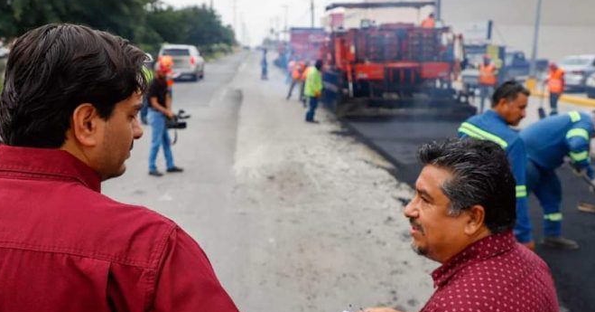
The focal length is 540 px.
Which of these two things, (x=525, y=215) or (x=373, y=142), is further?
(x=373, y=142)

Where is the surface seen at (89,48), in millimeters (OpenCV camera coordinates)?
(-426, -221, 1110)

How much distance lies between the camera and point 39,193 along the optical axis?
1.05 m

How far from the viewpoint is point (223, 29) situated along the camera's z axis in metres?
70.6

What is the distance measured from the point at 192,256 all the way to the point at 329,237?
4.25 m

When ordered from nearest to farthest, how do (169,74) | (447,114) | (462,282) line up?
1. (462,282)
2. (169,74)
3. (447,114)

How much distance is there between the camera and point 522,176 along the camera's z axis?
3.72 m

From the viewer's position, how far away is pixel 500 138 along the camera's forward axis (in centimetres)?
371

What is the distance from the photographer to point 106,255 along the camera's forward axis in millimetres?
981

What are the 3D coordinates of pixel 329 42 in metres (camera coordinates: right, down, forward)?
(0.91, -3.24, 15.33)

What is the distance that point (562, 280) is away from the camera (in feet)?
14.0

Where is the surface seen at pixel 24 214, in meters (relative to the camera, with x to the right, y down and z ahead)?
(-0.51, 0.11, 1.02)

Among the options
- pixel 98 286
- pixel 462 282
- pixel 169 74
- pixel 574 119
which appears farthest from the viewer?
pixel 169 74

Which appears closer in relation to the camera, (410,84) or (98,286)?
(98,286)

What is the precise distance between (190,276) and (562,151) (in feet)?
14.0

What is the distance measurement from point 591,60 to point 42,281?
24421 mm

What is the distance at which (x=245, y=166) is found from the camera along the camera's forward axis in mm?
8151

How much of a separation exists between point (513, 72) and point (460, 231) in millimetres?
28077

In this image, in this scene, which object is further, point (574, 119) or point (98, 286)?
point (574, 119)

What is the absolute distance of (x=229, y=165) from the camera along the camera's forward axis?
323 inches

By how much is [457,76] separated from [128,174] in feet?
29.6

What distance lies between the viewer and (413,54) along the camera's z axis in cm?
1362

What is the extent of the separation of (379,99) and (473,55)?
43.3ft
